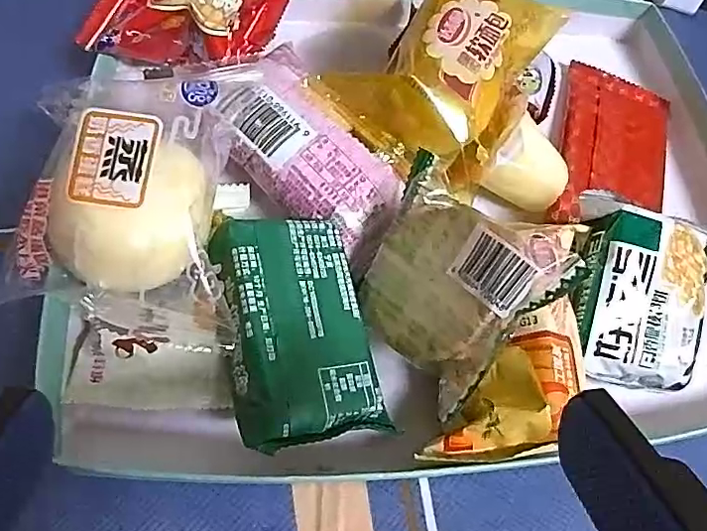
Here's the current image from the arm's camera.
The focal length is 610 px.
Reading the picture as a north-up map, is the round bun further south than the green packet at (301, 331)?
No
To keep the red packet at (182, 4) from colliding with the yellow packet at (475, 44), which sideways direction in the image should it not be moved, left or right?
Right
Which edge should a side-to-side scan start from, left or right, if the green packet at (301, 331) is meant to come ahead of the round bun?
Right
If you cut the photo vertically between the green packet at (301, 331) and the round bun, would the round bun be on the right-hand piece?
No
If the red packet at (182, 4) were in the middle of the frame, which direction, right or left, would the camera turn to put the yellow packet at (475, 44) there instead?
Right
